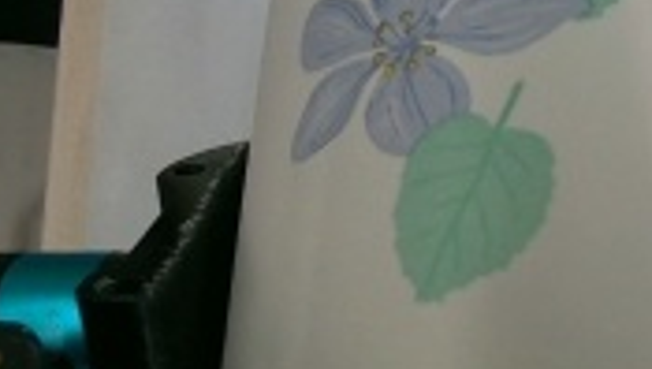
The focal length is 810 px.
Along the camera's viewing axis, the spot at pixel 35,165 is 389 mm out.
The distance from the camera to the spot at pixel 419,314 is 68 mm.
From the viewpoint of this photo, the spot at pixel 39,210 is 380 mm away.
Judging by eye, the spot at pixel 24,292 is 88 mm from the camera.
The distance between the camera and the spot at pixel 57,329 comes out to 84 mm.
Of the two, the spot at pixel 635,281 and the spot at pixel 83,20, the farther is the spot at pixel 83,20.
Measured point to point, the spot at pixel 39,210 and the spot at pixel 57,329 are 312 mm apart.
